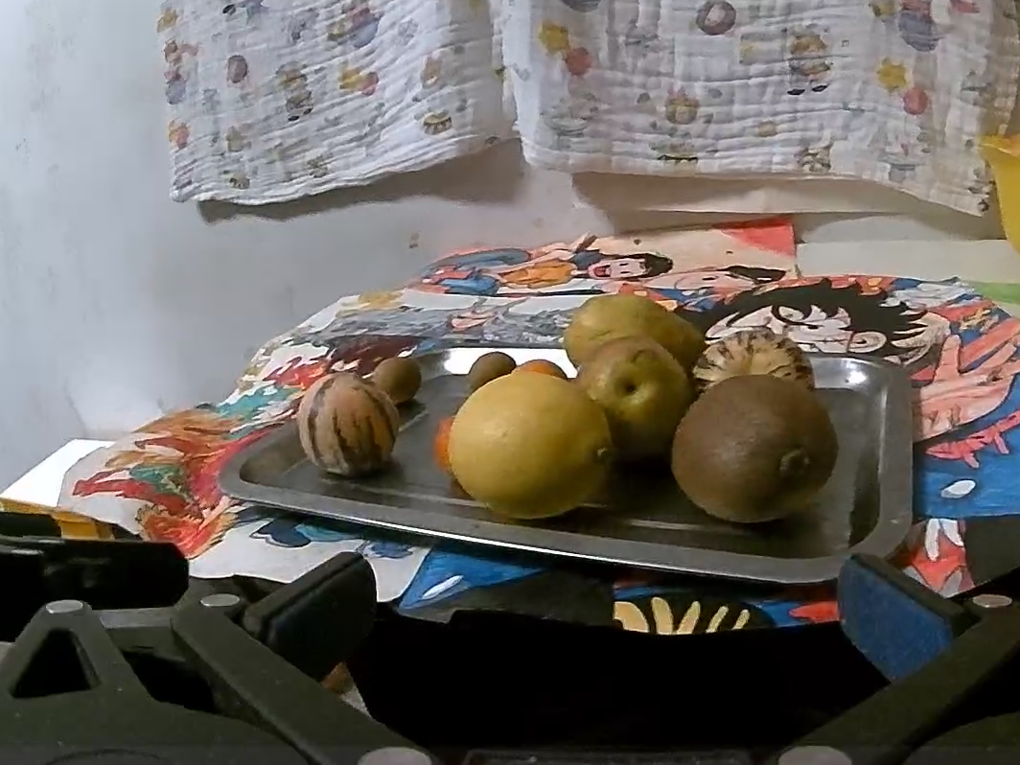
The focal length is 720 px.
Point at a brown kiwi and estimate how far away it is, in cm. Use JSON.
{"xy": [753, 449], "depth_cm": 23.5}
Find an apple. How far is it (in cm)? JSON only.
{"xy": [634, 383], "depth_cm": 28.3}
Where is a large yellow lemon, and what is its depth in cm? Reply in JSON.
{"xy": [530, 446], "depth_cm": 25.2}
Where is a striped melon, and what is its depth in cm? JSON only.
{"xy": [346, 423], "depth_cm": 31.3}
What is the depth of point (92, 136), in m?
0.847
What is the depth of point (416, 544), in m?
0.260
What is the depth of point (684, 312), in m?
0.511
